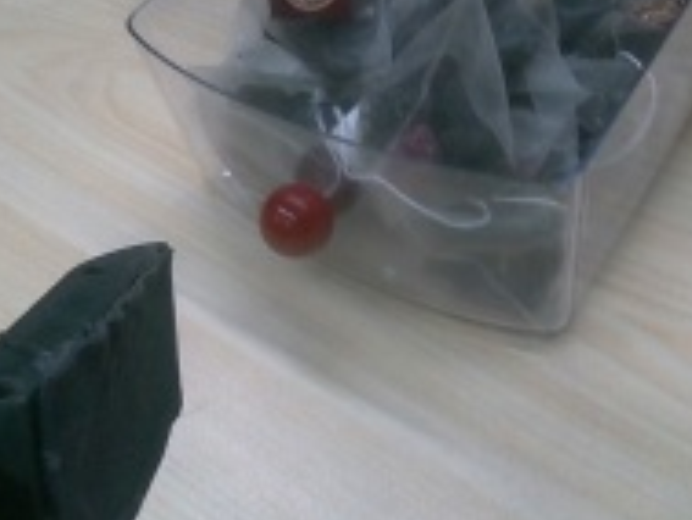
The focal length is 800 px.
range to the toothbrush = Not in the image
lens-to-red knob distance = 182 mm
